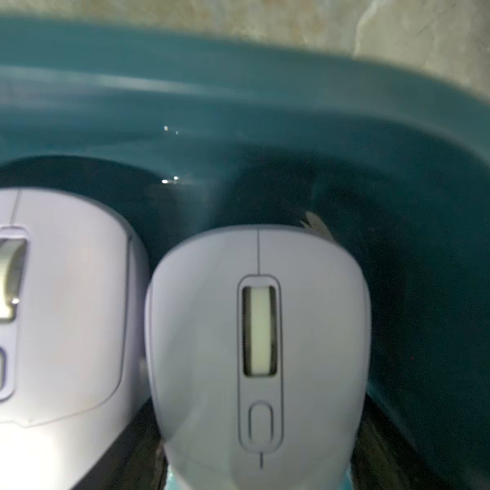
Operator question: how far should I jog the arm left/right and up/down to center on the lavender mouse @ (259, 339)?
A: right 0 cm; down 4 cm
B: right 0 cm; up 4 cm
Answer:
B
